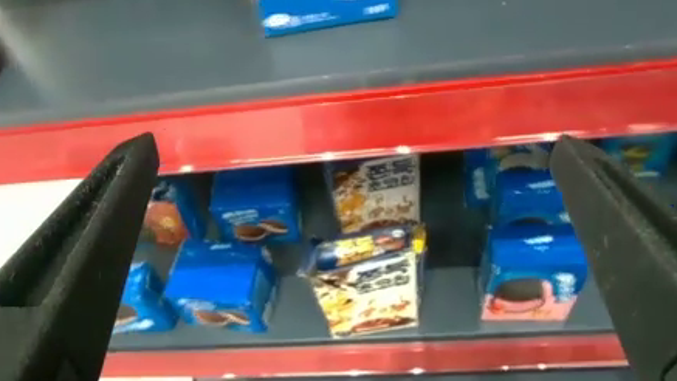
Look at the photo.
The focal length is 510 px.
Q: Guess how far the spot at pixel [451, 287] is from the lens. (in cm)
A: 65.5 centimetres
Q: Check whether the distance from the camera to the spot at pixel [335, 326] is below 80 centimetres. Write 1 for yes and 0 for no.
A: 1
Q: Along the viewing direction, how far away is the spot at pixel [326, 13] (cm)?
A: 31.5 centimetres
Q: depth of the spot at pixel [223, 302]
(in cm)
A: 59.6 centimetres
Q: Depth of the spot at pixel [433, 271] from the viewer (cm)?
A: 67.3 centimetres
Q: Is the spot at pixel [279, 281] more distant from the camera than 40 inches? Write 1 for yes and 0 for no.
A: 0
